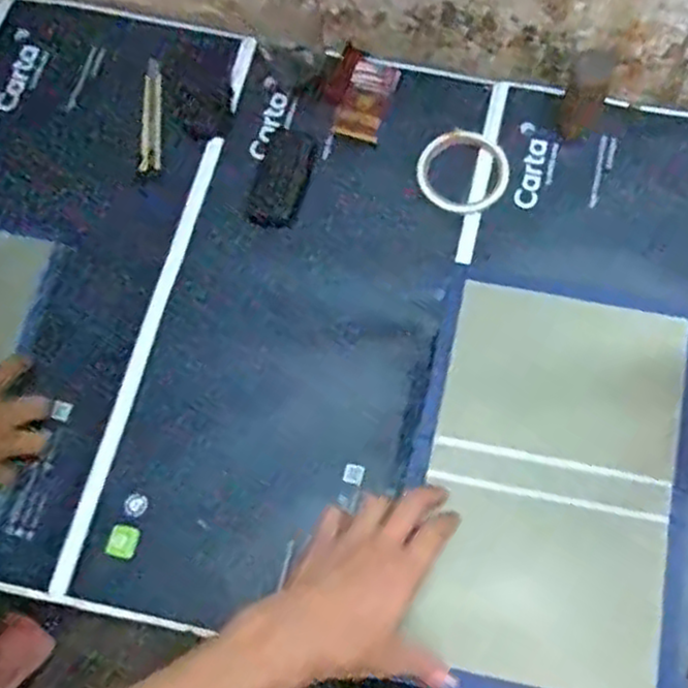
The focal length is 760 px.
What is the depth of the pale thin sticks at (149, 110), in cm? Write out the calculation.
Edge pixels: (154, 58), (147, 176)
Real size ≈ 13.1 cm
Apparent size = sqrt((154 - 147)^2 + (176 - 58)^2) = 118 px
Depth = focal length * real size / apparent size = 760 * 13.1 / 118 = 84.4 cm
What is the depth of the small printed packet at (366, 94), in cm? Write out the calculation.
Edge pixels: (365, 57), (336, 135)
Real size ≈ 9.2 cm
Apparent size = sqrt((365 - 336)^2 + (135 - 57)^2) = 83 px
Depth = focal length * real size / apparent size = 760 * 9.2 / 83 = 84.2 cm
